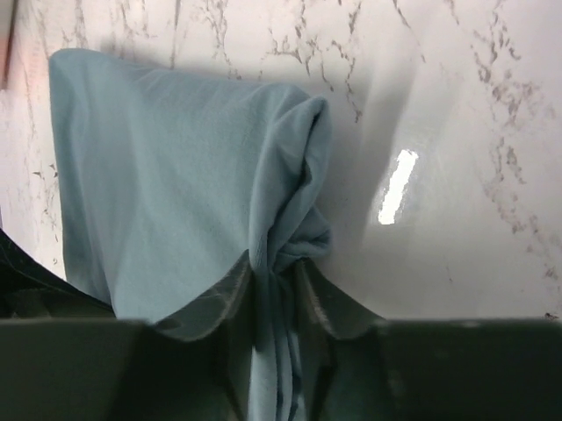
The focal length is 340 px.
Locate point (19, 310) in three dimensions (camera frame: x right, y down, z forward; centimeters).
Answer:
(-19.0, 7.3, 24.8)

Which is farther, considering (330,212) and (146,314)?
(146,314)

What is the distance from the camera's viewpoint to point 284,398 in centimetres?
13.6

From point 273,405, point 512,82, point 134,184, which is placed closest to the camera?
point 512,82

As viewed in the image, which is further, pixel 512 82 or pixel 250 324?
pixel 250 324

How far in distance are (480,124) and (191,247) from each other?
0.134 meters

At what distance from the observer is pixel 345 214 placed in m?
0.135

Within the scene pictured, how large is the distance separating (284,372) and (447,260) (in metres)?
0.074

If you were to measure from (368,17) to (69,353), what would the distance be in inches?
5.04

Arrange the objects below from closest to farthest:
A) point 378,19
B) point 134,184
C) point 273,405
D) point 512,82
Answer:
1. point 512,82
2. point 378,19
3. point 273,405
4. point 134,184

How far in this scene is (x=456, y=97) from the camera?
0.103 m

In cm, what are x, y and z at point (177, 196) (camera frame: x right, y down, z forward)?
(-5.2, -0.7, 17.4)

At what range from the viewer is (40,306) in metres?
0.248

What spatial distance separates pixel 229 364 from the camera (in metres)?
0.075

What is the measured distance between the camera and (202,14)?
0.580 ft

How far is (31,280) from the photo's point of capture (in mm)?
241

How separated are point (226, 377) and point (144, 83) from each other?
16.6 cm

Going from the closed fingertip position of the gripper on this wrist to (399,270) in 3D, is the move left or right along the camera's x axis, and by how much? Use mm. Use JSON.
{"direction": "right", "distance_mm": 45}

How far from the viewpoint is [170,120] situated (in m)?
0.169

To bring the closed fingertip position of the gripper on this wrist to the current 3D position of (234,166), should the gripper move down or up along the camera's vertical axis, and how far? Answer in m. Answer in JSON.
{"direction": "up", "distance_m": 0.040}

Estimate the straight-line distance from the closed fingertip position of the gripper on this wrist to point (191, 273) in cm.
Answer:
5.2

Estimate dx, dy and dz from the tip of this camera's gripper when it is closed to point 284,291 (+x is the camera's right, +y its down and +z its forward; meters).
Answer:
(0.004, 0.010, -0.019)

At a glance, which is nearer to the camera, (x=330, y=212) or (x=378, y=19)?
(x=378, y=19)

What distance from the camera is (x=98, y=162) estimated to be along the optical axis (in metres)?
0.222

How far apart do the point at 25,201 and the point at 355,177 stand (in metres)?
0.557

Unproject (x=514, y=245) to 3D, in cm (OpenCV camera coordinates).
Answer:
(6.8, 1.0, 9.8)

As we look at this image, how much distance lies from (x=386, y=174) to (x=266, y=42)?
0.081 meters
